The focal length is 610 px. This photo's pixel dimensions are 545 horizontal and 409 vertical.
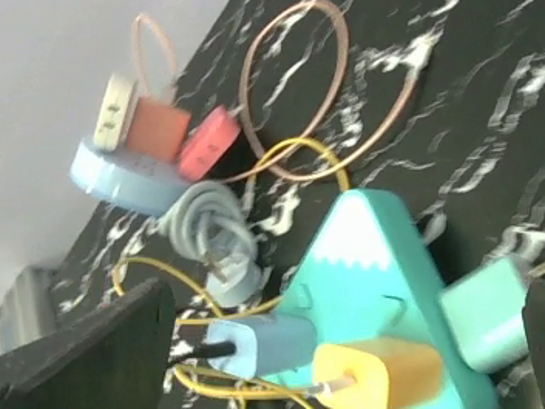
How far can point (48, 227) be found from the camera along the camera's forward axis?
0.743 metres

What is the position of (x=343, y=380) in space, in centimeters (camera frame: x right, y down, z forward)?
(3.0, 7.4, 25.3)

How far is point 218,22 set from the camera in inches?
22.84

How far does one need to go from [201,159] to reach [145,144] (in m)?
0.054

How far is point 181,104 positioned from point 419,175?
303 mm

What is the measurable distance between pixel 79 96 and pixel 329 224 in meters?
0.414

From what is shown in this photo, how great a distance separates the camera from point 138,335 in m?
0.128

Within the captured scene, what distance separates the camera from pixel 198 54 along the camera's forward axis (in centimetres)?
59.2

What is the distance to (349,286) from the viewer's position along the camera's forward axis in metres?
0.316

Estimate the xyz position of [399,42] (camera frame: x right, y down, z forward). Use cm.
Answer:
(8.4, -10.8, 39.6)

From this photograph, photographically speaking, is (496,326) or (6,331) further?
(6,331)

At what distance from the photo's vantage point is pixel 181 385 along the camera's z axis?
1.553 feet

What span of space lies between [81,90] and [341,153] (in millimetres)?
353

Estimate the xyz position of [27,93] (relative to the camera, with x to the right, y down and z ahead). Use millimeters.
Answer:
(-240, -110, 635)

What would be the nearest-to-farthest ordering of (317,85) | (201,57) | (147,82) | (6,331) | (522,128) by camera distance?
1. (522,128)
2. (317,85)
3. (201,57)
4. (147,82)
5. (6,331)

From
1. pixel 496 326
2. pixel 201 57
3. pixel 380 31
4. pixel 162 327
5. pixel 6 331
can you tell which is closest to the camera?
pixel 162 327

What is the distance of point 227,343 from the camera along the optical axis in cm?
31.8

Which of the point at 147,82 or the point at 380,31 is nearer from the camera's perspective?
the point at 380,31

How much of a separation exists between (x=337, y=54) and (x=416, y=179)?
132 mm

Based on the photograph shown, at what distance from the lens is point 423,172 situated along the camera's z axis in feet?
1.156

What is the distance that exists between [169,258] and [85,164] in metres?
0.117

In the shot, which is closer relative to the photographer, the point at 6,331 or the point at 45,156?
the point at 45,156

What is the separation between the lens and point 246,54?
0.531 m
